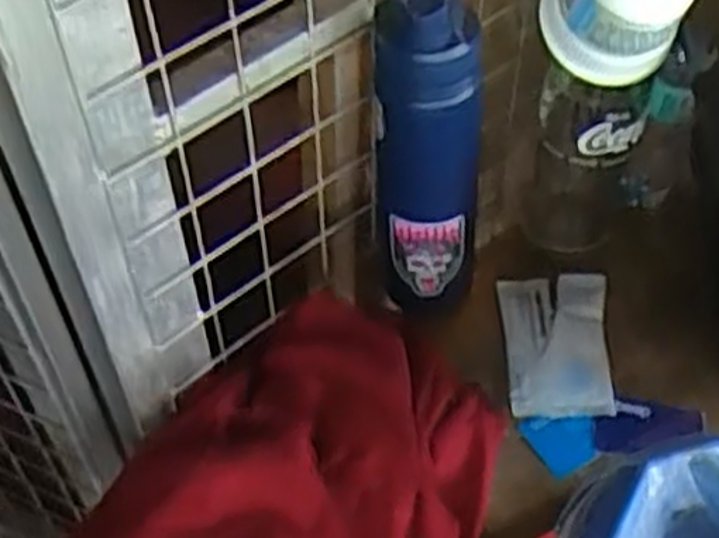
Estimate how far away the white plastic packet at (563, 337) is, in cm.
81.2
